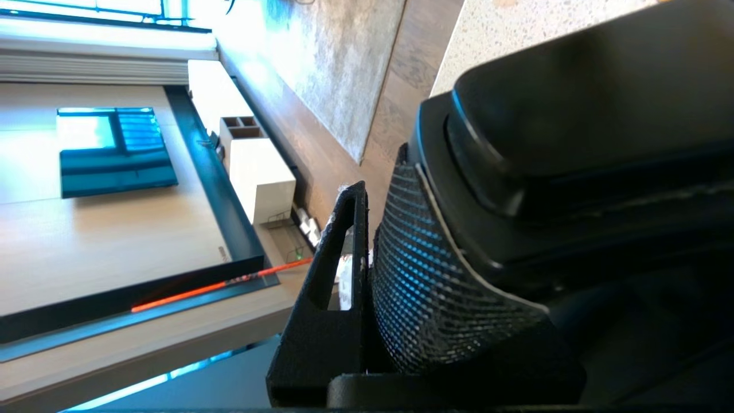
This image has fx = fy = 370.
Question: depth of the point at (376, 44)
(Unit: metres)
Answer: 1.88

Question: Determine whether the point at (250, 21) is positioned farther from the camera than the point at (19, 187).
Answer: Yes

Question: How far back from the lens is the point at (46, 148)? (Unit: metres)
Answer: 2.81

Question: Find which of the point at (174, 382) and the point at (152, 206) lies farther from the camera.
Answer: point at (152, 206)

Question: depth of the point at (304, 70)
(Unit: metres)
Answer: 2.56

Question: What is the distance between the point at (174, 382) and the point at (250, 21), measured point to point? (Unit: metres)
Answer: 2.87

